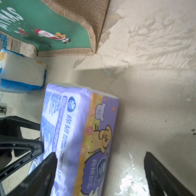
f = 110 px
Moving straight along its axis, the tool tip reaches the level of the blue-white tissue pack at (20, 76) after 17.2 cm.
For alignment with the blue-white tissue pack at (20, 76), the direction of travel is left.
